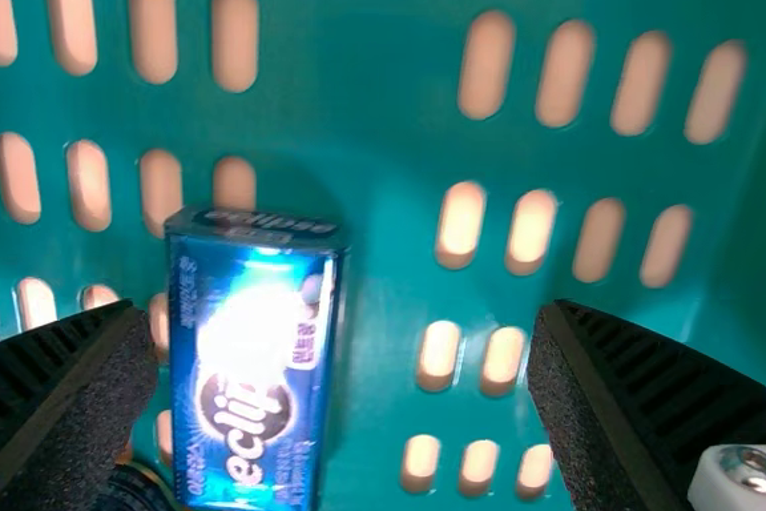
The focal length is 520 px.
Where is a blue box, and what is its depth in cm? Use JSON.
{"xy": [253, 274], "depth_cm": 10.8}
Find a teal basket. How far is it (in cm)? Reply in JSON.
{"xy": [377, 84], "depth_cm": 11.9}
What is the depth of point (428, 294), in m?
0.138
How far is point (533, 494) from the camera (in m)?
0.162
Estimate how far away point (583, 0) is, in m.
0.113
